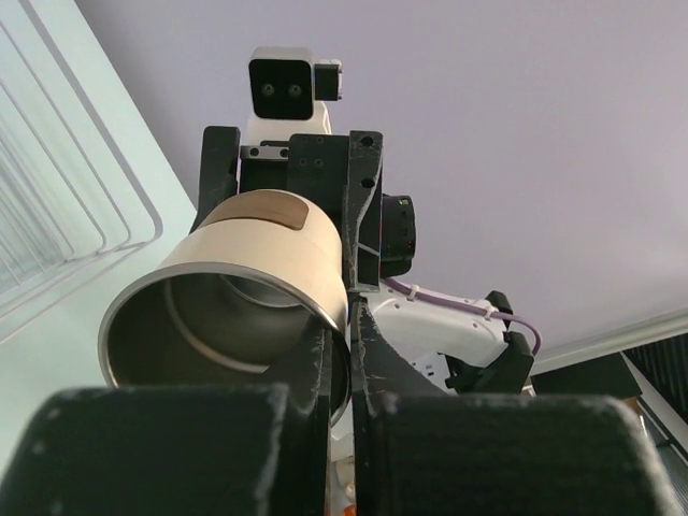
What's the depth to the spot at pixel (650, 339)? approximately 863 mm
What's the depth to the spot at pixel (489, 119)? approximately 716 mm
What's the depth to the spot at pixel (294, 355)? approximately 96 mm
